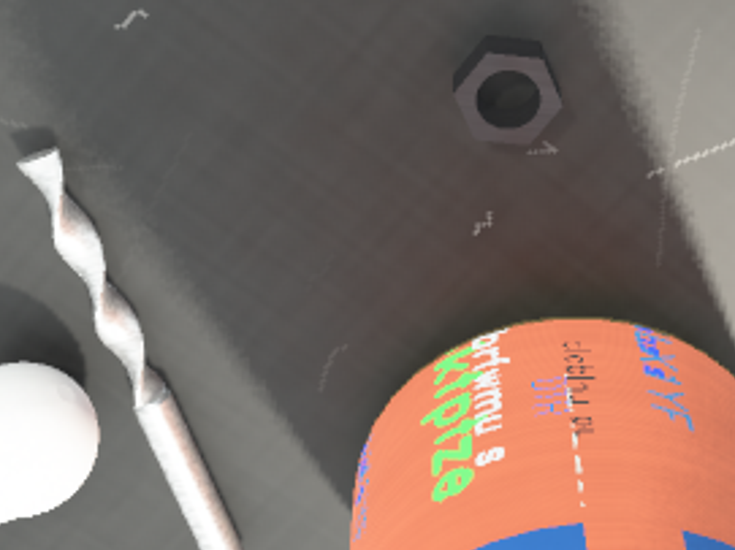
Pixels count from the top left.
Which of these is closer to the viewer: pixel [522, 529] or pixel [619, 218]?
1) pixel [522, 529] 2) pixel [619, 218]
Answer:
1
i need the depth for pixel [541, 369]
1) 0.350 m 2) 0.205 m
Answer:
2
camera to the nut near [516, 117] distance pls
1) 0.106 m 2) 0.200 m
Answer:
2
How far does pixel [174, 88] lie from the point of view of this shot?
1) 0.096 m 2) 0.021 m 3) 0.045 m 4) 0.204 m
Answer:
4
